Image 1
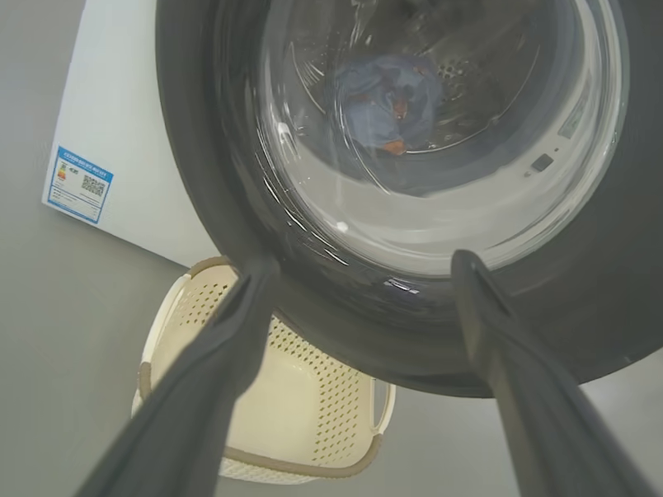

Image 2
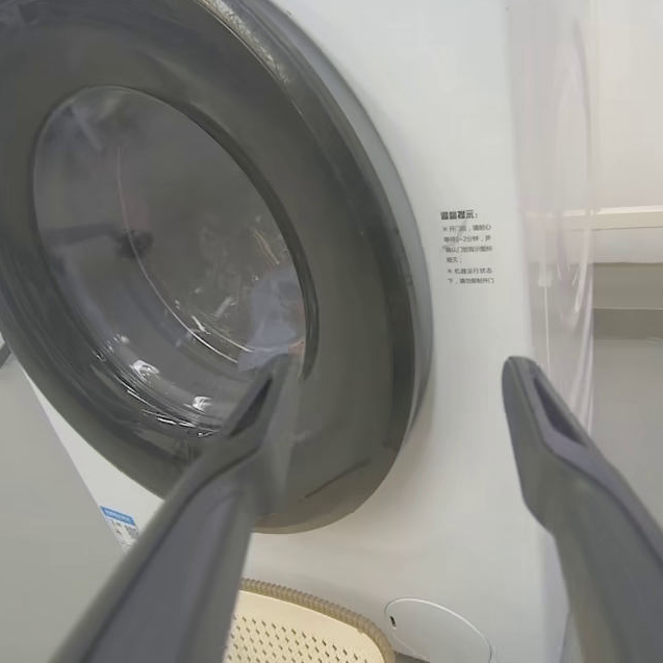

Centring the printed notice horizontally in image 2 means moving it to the left.
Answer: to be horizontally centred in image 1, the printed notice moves right.
